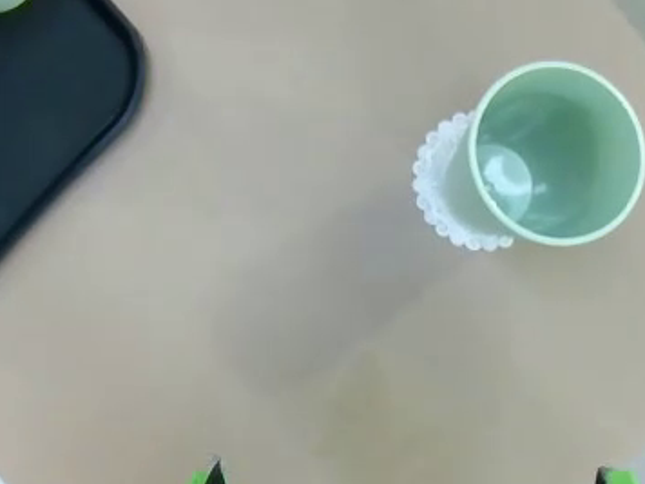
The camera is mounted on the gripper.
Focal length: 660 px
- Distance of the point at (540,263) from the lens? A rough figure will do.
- 444 millimeters
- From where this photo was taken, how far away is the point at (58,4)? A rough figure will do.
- 458 millimeters
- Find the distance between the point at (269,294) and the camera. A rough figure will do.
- 451 millimeters
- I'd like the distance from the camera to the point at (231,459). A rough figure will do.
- 450 millimeters
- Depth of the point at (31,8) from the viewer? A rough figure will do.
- 460 millimeters
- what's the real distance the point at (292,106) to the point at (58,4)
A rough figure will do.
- 203 millimeters
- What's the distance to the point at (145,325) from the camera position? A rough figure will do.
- 454 millimeters
